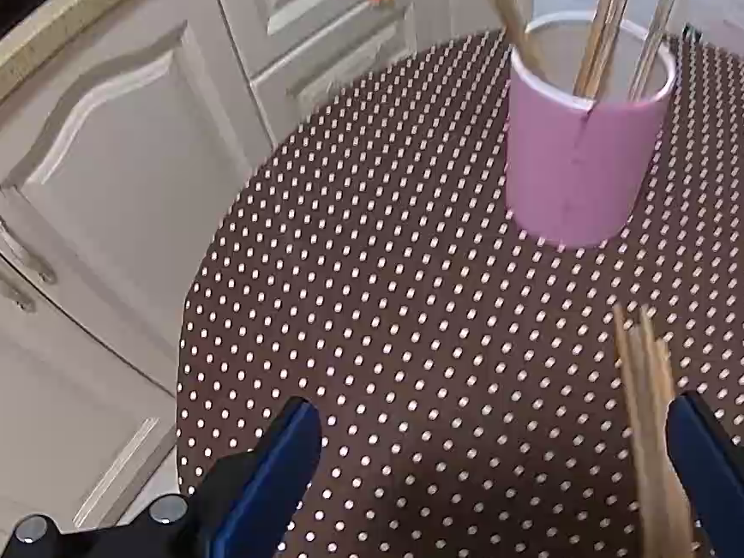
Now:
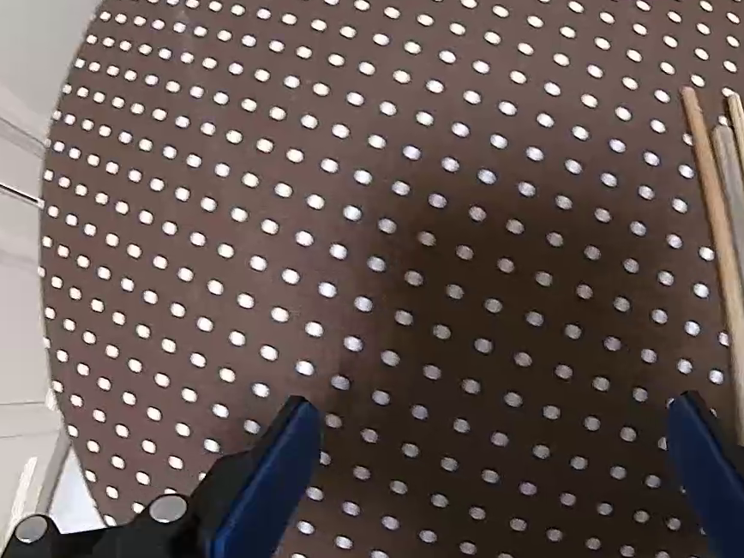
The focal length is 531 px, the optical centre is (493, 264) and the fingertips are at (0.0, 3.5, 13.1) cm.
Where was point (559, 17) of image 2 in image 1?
[526, 265]
